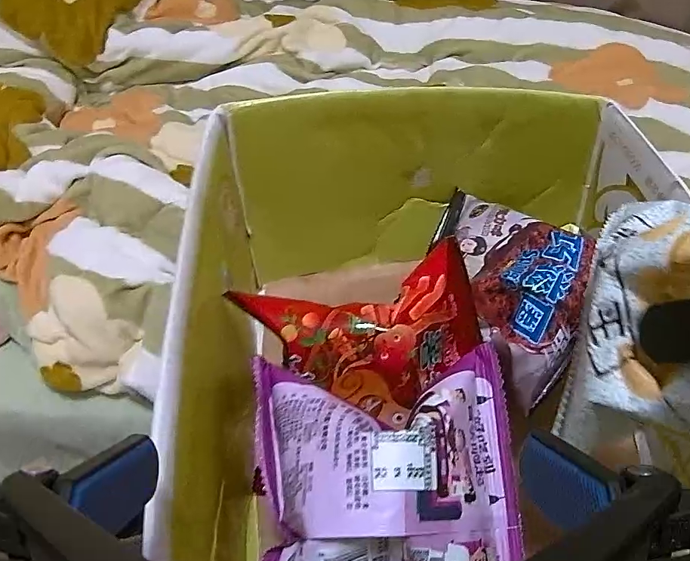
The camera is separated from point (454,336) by 25.8 centimetres.
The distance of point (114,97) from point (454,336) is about 86.9 centimetres.
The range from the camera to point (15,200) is 64.2 centimetres.
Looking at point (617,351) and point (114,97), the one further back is point (114,97).
